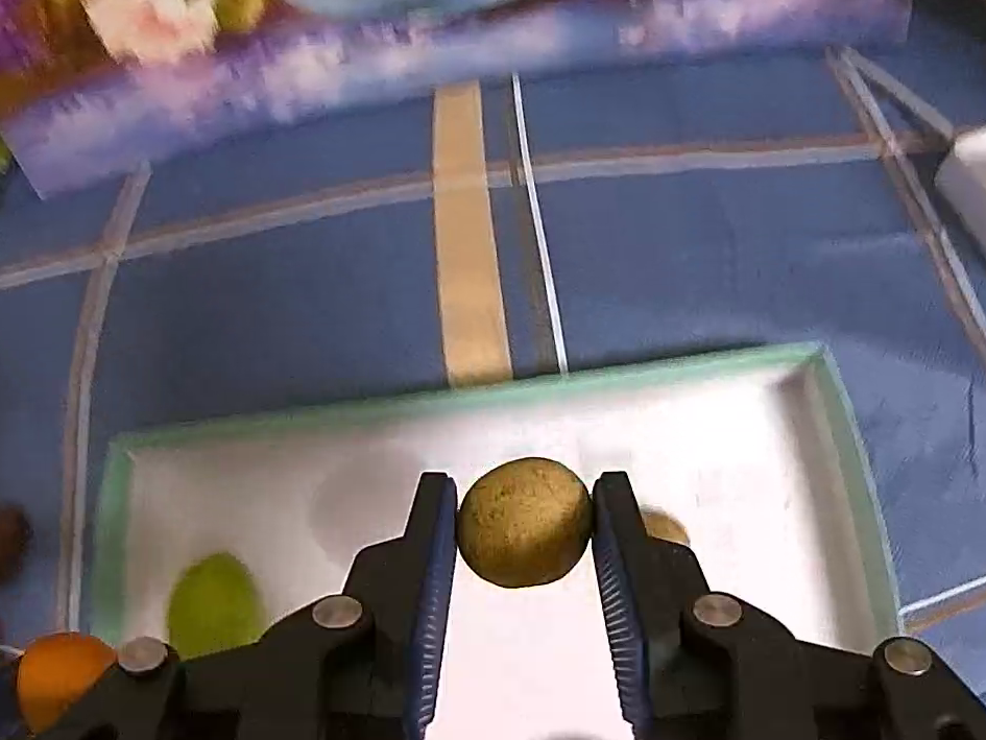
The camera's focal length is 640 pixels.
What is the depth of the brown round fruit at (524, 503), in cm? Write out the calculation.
Physical size ~ 2.4 cm
Edges: (524, 457), (524, 588)
Size in pixels = 588 - 457 = 131 px
Depth = focal length * physical size / size in pixels = 640 * 2.4 / 131 = 11.7 cm
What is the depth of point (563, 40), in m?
0.33
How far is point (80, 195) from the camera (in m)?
0.35
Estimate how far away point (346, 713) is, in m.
0.07
